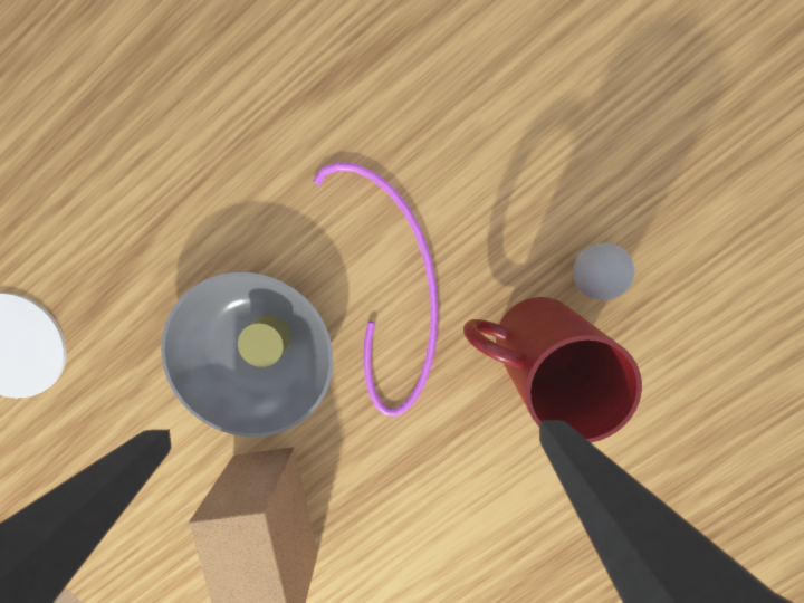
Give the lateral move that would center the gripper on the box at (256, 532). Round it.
9 cm to the left
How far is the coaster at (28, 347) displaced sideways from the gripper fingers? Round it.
29 cm to the left
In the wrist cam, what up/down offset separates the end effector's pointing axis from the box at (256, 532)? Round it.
18 cm down
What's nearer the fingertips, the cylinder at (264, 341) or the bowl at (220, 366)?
the cylinder
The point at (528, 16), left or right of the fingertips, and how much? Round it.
10 cm to the right
